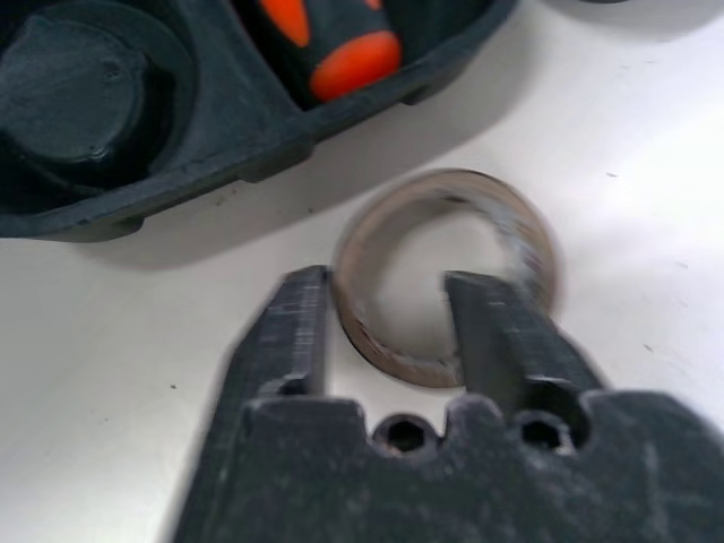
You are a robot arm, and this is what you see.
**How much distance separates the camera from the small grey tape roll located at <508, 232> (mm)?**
115mm

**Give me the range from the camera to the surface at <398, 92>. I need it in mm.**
97mm

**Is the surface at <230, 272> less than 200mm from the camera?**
yes

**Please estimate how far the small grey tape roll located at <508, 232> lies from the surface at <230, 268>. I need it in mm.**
72mm

